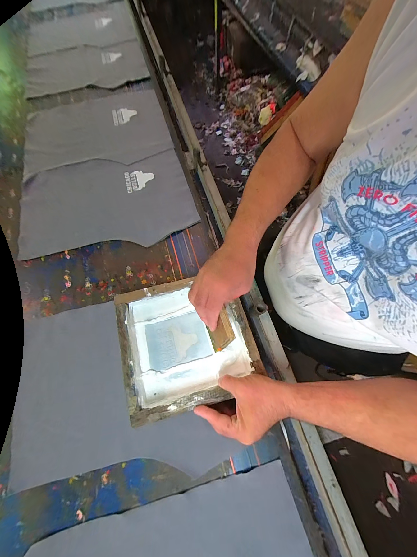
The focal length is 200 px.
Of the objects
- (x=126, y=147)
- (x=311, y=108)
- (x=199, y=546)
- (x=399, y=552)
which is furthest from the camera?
(x=399, y=552)

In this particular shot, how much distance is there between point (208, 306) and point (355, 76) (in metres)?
0.328

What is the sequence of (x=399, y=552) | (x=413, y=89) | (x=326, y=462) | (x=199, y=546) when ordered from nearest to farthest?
(x=413, y=89) → (x=199, y=546) → (x=326, y=462) → (x=399, y=552)

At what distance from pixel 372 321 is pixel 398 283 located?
6.6cm

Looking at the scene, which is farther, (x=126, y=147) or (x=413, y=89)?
(x=126, y=147)

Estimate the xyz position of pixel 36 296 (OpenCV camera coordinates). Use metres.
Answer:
(-0.416, 0.042, 0.485)

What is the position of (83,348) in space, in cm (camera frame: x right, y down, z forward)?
(-27.9, 15.6, 44.8)

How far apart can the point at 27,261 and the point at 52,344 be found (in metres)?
0.235

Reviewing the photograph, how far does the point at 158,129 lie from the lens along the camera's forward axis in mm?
667

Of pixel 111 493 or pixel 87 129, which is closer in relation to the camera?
pixel 111 493

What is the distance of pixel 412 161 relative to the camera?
17.7 cm

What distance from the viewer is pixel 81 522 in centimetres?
33.9

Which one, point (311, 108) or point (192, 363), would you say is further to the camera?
point (192, 363)

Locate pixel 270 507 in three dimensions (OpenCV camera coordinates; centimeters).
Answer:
(10.4, 38.4, 33.8)

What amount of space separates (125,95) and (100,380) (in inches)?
37.82

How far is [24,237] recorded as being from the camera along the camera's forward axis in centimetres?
55.6

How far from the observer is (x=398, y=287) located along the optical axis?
22.4 cm

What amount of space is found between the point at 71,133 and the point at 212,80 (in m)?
2.235

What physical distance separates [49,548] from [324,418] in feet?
1.602

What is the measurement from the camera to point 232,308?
41.8 centimetres

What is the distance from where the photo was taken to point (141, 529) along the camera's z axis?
334 mm

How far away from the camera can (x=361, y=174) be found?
0.223 m

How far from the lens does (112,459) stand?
36.6cm
